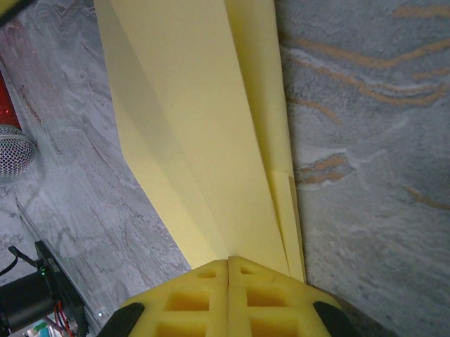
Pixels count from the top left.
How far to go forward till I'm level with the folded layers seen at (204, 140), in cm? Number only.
1.2
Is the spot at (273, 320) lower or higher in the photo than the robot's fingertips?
lower
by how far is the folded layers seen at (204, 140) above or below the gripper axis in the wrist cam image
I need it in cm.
up 4.3
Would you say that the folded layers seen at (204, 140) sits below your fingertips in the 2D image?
no
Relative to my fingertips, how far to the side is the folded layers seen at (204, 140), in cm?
left 0.8
